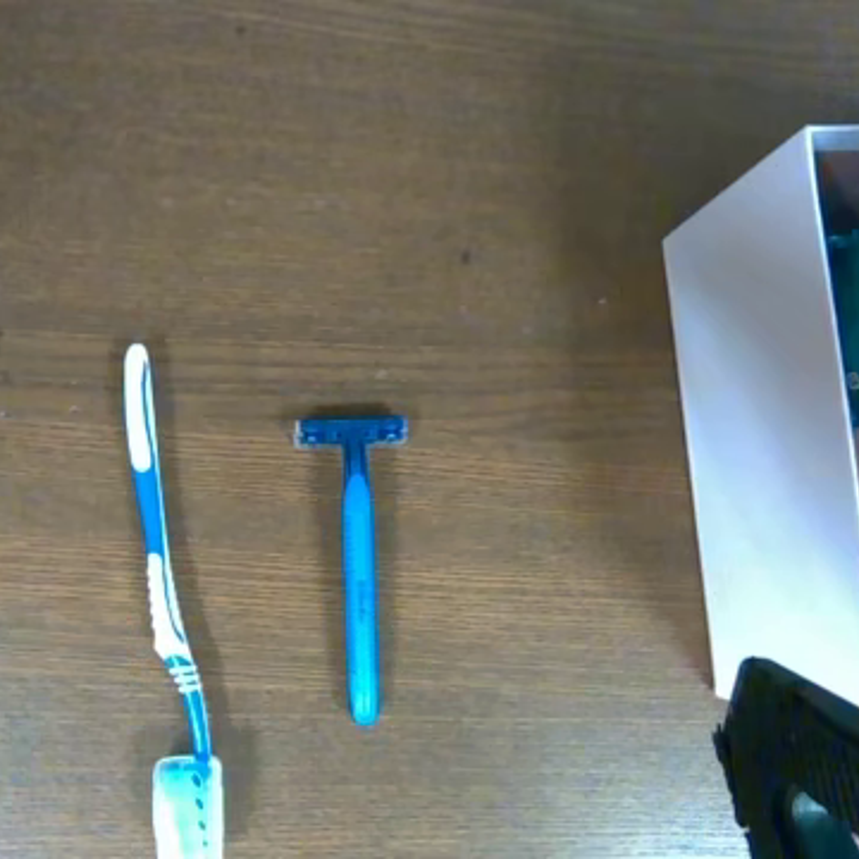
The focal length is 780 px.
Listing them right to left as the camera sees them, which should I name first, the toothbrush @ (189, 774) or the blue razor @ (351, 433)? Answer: the blue razor
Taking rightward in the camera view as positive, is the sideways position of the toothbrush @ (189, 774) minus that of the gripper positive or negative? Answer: negative
